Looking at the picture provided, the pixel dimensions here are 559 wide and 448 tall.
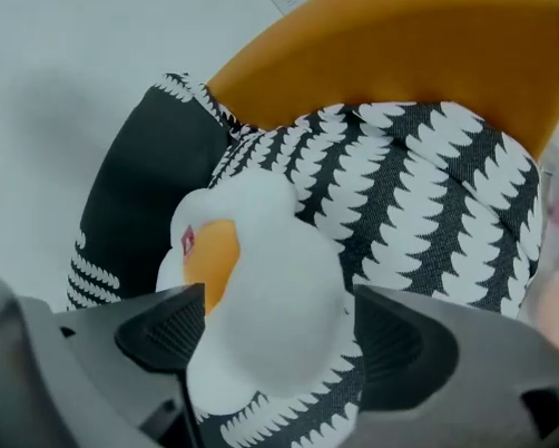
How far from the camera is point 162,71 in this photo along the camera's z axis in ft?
0.967

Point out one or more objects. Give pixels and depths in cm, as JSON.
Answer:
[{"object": "pillow", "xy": [428, 192], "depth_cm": 11.8}]

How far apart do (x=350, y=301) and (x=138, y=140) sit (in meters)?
0.508

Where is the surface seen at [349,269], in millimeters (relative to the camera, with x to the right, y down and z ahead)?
(64, 43, 151)

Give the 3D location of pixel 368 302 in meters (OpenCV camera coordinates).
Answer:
(0.043, 0.039, 0.074)

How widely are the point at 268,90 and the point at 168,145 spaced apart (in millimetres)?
274

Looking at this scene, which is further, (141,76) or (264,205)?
(141,76)

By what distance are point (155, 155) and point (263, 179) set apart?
33.1 centimetres

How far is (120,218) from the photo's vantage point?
32.4cm

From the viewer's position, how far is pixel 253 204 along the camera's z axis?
0.179 metres

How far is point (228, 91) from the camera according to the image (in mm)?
279

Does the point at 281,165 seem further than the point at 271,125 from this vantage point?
No

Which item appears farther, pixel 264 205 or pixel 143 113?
pixel 143 113

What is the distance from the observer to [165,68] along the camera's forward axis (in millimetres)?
295

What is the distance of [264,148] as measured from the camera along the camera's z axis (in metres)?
0.287

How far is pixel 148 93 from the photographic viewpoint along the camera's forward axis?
0.905 ft

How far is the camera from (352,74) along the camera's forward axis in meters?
0.134

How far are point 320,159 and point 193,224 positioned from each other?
19.5 centimetres
